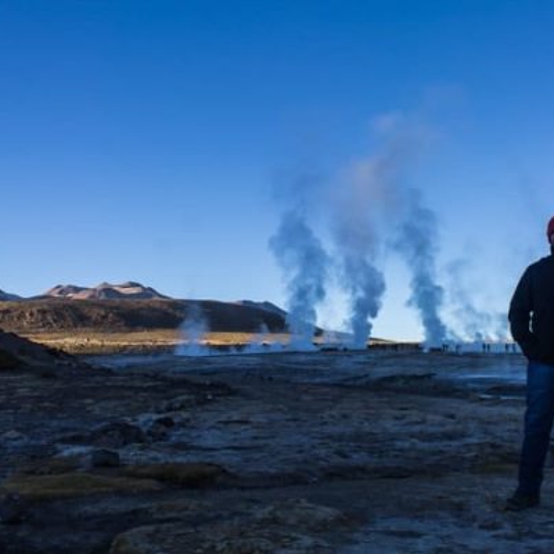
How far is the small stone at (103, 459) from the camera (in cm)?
738.1
